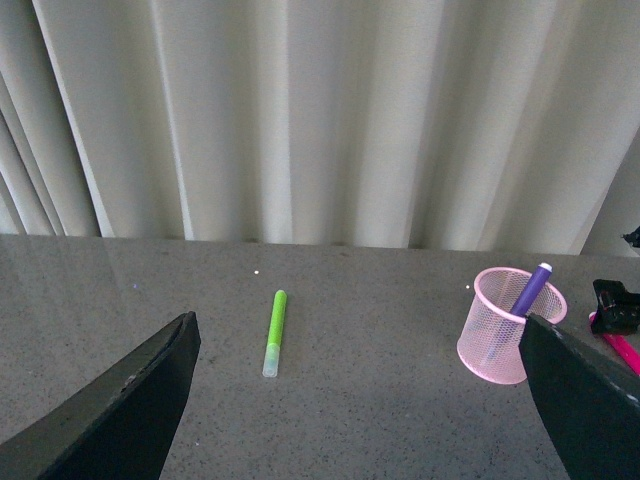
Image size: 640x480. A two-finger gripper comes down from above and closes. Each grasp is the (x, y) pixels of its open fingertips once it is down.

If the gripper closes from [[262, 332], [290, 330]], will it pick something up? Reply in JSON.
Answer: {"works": true}

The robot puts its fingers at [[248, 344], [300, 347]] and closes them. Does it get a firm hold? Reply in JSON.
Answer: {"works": true}

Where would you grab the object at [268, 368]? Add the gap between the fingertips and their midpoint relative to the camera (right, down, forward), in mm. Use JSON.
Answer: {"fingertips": [[261, 330], [291, 331]], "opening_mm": 35, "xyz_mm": [-52, 102, 480]}

